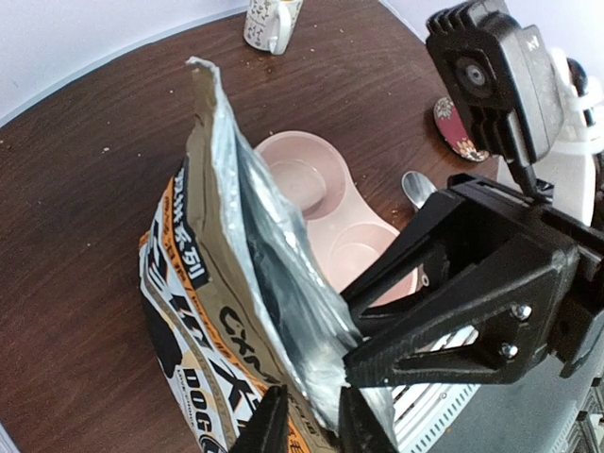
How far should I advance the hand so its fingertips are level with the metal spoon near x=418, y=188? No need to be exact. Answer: 0.40 m in the pointing direction.
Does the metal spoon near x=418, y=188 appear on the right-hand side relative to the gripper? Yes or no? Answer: Yes
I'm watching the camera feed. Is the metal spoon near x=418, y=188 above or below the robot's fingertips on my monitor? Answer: The metal spoon near x=418, y=188 appears above the robot's fingertips in the image.
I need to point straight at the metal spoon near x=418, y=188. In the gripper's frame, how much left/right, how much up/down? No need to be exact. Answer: Move the gripper 0.16 m right and 0.04 m down.
